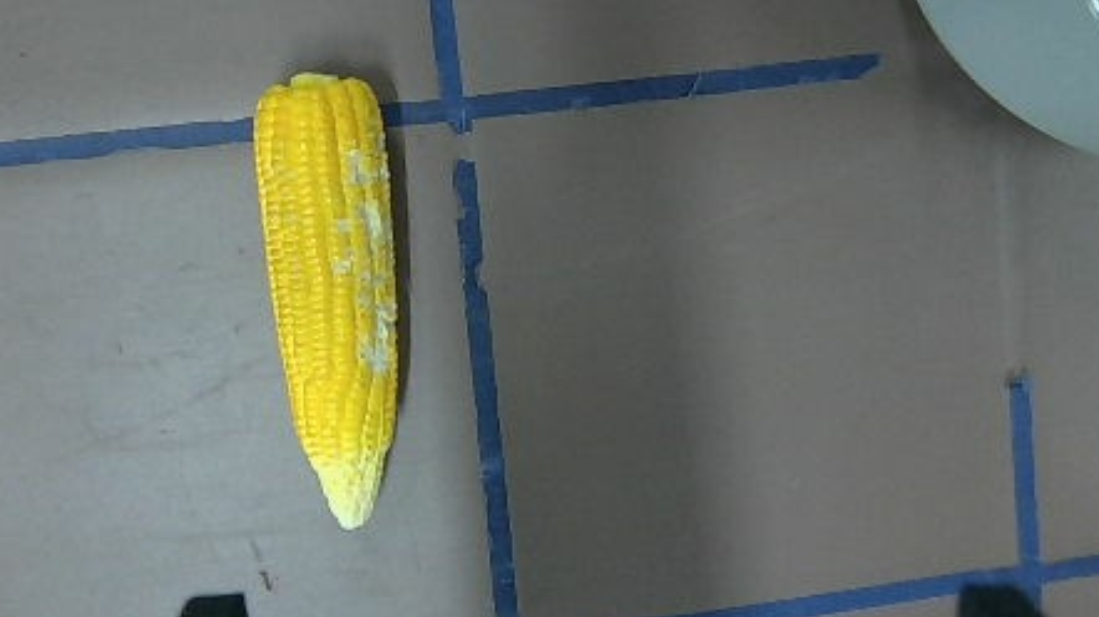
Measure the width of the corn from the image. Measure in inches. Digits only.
1.9

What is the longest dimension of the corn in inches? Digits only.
7.4

